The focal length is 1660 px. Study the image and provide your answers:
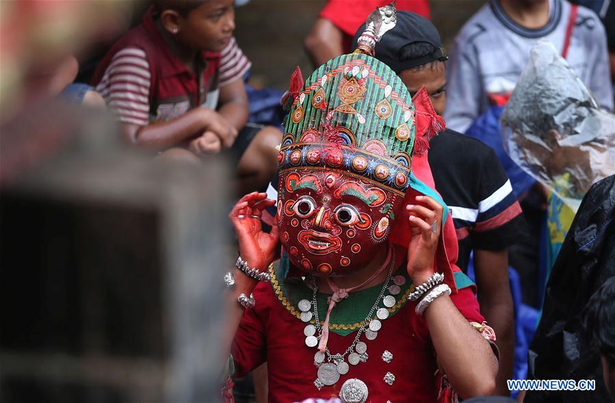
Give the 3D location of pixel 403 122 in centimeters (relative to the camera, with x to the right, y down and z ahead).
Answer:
(28, -23, 478)

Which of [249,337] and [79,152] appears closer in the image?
[79,152]

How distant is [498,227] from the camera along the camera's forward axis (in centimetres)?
605

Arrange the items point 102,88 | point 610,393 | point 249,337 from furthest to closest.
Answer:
point 102,88
point 249,337
point 610,393

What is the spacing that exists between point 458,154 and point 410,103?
3.57ft

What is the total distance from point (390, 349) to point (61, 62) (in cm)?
273

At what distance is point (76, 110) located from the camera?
7.64 ft

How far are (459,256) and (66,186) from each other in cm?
380

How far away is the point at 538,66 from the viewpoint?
6711 millimetres

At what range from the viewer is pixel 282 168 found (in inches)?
192

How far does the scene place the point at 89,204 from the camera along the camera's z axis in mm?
2484

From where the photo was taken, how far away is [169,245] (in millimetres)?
2489

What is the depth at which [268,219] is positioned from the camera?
6103mm

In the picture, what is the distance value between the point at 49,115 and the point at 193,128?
16.6 ft

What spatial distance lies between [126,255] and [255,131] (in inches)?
206

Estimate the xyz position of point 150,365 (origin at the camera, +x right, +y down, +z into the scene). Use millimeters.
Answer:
(-253, 263, 2675)

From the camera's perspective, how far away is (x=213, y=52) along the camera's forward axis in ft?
25.5

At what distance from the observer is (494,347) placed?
4.83 m

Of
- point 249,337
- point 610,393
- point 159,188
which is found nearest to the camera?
point 159,188

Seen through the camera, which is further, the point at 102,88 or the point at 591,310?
the point at 102,88

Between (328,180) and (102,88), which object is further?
(102,88)

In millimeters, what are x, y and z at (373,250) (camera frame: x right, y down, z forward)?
(187, 140, 4731)

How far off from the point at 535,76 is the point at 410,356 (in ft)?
6.99
